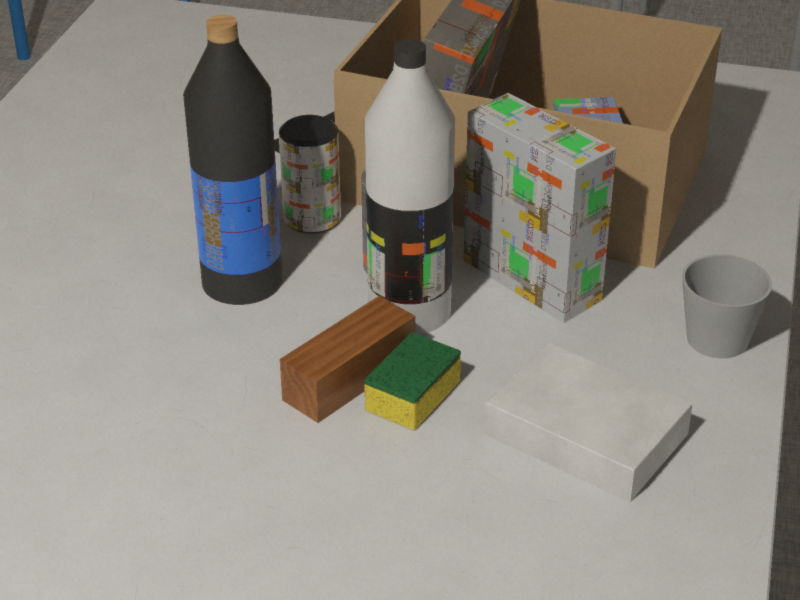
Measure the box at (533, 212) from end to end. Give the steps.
Physical span ≈ 20.3 cm
Opposite edges: (526, 299), (543, 112)
Span in pixels = √((543 − 526)² + (299 − 112)²) = 188 px
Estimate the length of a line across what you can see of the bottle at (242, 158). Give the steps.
Physical span ≈ 8.5 cm
Opposite edges: (190, 162), (274, 157)
Span in pixels = √((274 − 190)² + (162 − 157)²) = 84 px
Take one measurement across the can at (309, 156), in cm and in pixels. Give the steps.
Physical span ≈ 13.3 cm
Opposite edges: (308, 115), (311, 233)
Span in pixels = √((311 − 308)² + (233 − 115)²) = 118 px
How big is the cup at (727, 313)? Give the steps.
Physical span ≈ 10.6 cm
Opposite edges: (727, 255), (727, 357)
Span in pixels = 357 − 255 = 102 px
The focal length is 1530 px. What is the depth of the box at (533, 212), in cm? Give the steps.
Distance from the camera = focal length × physical span ÷ span in pixels = 1530 × 20.3 ÷ 188 = 165.2 cm
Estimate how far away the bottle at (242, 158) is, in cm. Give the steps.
Distance from the camera = focal length × physical span ÷ span in pixels = 1530 × 8.5 ÷ 84 = 154.8 cm
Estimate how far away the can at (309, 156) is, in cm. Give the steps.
Distance from the camera = focal length × physical span ÷ span in pixels = 1530 × 13.3 ÷ 118 = 172.4 cm
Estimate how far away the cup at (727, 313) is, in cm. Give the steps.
Distance from the camera = focal length × physical span ÷ span in pixels = 1530 × 10.6 ÷ 102 = 159.0 cm
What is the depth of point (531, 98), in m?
1.919
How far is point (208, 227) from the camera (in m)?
1.583
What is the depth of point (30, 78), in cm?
203.5
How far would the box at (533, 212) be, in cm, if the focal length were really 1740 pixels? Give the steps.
Distance from the camera = focal length × physical span ÷ span in pixels = 1740 × 20.3 ÷ 188 = 187.9 cm
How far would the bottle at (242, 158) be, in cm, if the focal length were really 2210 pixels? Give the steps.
Distance from the camera = focal length × physical span ÷ span in pixels = 2210 × 8.5 ÷ 84 = 223.6 cm
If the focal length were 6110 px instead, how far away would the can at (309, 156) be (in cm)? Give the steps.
Distance from the camera = focal length × physical span ÷ span in pixels = 6110 × 13.3 ÷ 118 = 688.7 cm
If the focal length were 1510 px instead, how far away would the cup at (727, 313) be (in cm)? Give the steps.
Distance from the camera = focal length × physical span ÷ span in pixels = 1510 × 10.6 ÷ 102 = 156.9 cm
